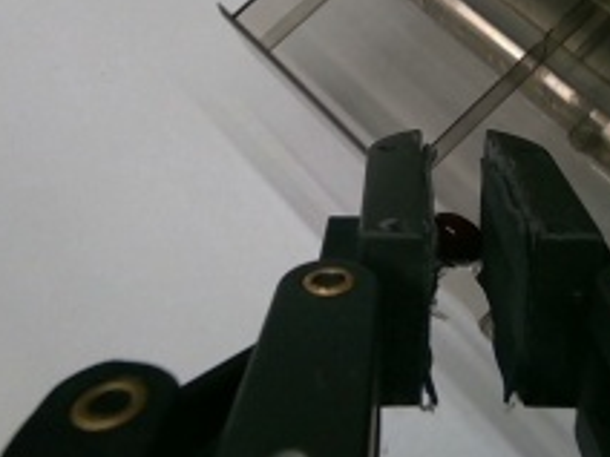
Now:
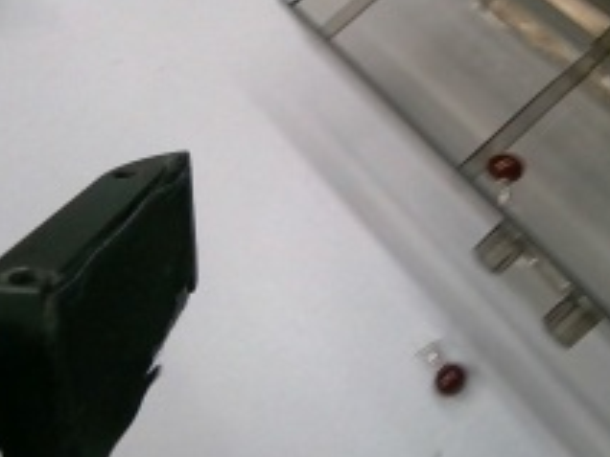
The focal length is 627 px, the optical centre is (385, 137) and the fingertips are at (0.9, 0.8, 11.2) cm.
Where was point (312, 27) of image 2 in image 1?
[252, 39]
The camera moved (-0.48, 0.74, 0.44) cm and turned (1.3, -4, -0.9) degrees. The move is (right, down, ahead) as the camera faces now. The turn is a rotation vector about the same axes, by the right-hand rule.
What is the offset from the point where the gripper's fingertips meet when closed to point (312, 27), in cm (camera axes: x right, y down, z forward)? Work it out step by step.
In image 1: (252, 39)
Lens distortion: small
Corrected for the turn = (252, 39) rotated by (-1.3, 4, 0.9) degrees = (299, 53)
Disparity in y = 53 − 27 = 26 px
Pixels from centre = 53 − 137 = -84 px
Depth = (focal length × move down − pixels from centre × move ahead) / disparity = (627 × 0.74 − (-84) × 0.44) / 26 = (463.98 − (-36.96)) / 26 = 500.94 / 26 = 19.3 cm
Right of the camera = (x − centre x) × depth / focal length = (312 − 385) × 19.3 / 627 = -2.2 cm
Down from the camera = (y − centre y) × depth / focal length = (27 − 137) × 19.3 / 627 = -3.4 cm
Offset = (right, down, depth) − fingertips = (-2.2, -3.4, 19.3) − (0.9, 0.8, 11.2) = (-3.1, -4.2, 8.1) cm
Would the fingertips close on that exact spot? no
